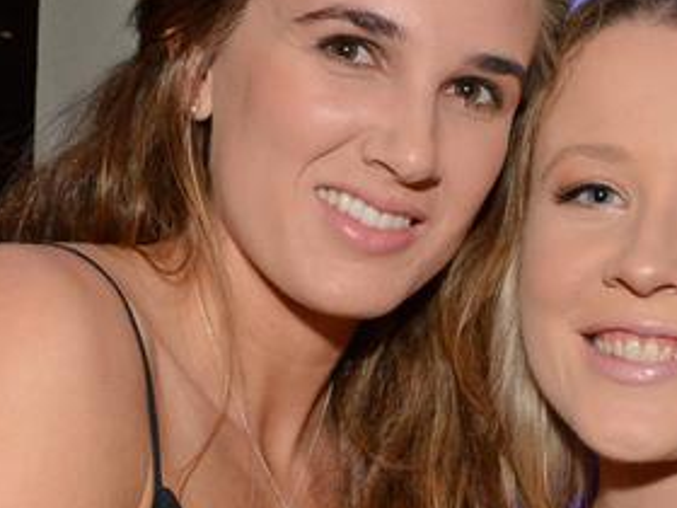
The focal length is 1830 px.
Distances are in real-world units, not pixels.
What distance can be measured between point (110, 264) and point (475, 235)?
500mm

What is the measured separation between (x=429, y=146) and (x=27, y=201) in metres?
0.45

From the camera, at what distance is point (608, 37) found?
6.35 feet

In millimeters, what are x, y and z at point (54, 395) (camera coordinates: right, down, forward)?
(-231, 116, 1507)

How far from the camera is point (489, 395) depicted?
7.15 feet

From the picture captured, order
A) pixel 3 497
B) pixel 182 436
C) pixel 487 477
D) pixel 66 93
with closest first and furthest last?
pixel 3 497, pixel 182 436, pixel 487 477, pixel 66 93

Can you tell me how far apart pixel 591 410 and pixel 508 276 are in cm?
32

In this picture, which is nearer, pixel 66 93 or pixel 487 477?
pixel 487 477

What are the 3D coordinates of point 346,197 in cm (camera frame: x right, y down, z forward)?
(1, -6, 183)

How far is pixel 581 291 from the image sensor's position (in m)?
1.84

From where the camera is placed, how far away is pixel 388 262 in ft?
6.13

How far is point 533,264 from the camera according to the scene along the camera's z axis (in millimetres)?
1896

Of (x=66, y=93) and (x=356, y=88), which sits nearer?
(x=356, y=88)

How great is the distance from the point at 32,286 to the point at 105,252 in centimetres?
27

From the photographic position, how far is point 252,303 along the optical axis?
6.38 ft

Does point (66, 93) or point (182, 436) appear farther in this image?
point (66, 93)

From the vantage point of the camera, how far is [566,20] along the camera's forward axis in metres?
2.00

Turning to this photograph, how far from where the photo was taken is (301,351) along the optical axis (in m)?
2.02

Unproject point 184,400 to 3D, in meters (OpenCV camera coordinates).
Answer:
(-0.15, 0.14, 1.79)

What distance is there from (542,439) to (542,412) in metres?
0.03

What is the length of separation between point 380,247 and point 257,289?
17 cm

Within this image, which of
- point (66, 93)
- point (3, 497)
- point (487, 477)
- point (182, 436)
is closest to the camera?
point (3, 497)

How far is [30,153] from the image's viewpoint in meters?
2.14
